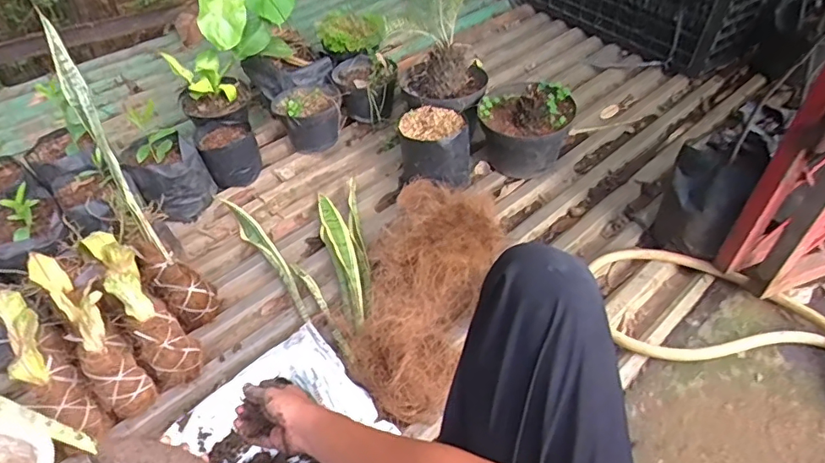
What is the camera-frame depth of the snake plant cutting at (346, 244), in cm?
106.4
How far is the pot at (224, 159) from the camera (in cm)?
125.5
